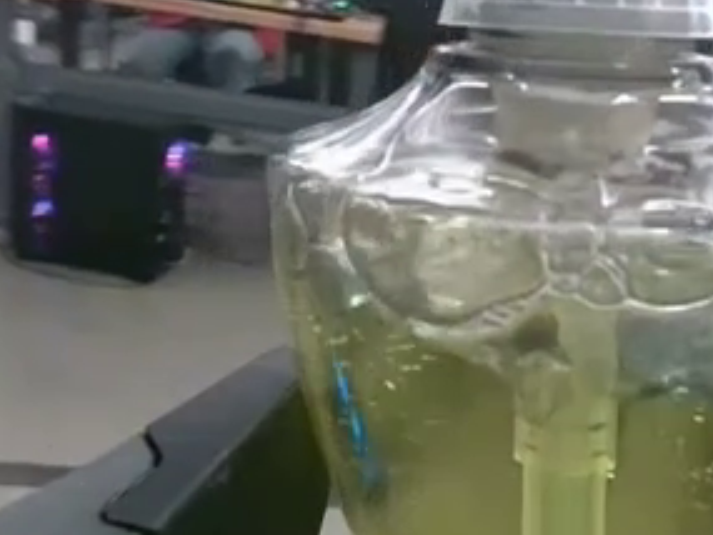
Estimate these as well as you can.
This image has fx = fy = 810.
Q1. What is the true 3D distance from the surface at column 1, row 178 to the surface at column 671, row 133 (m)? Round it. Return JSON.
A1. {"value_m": 2.85}

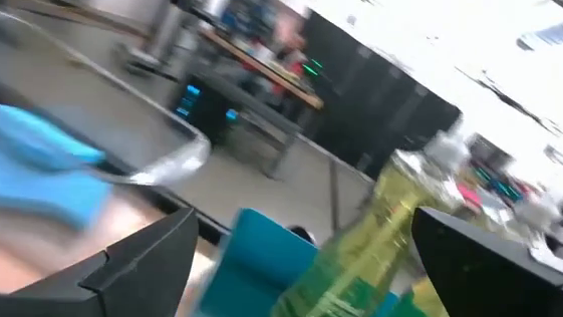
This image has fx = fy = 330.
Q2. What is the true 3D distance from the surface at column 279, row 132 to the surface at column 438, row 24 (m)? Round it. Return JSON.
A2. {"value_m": 2.10}

